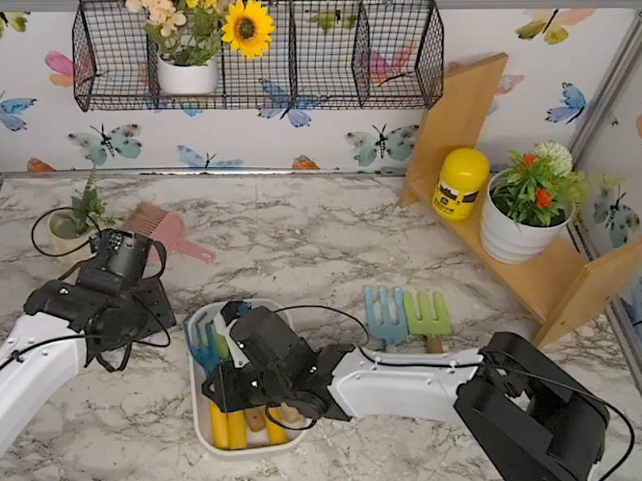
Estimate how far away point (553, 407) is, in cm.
52.7
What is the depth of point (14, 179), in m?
1.245
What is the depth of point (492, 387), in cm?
54.5
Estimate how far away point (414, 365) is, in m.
0.593
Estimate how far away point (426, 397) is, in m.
0.561
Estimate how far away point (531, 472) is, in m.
0.496
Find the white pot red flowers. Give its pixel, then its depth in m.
(529, 200), 0.885 m
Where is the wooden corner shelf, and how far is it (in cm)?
(553, 293), 95.6 cm
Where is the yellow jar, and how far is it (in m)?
(465, 170), 0.995 m
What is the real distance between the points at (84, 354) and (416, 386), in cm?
31.3
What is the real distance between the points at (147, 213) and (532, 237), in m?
0.669
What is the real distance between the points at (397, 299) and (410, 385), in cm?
46.2
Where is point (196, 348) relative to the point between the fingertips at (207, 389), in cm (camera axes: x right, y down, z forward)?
-1.8, -5.7, 1.5
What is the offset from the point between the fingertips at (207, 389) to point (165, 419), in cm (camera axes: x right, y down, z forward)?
-6.4, 5.0, 1.4
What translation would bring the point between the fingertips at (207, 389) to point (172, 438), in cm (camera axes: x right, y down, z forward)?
-5.1, 7.1, -0.6
